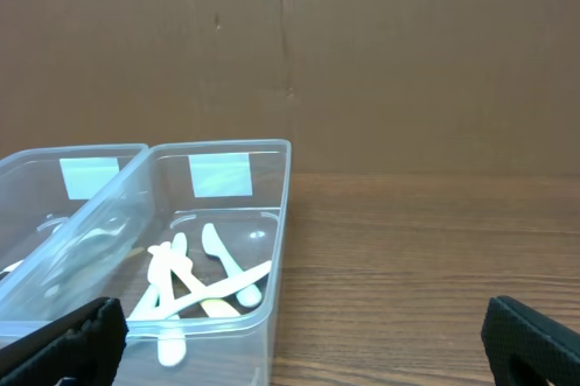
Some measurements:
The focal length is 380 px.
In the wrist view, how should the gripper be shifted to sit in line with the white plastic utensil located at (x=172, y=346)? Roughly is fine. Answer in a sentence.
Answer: You'd go 8 cm left and 12 cm down.
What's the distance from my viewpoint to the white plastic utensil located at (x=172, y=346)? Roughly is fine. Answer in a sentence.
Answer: Its depth is about 23 cm.
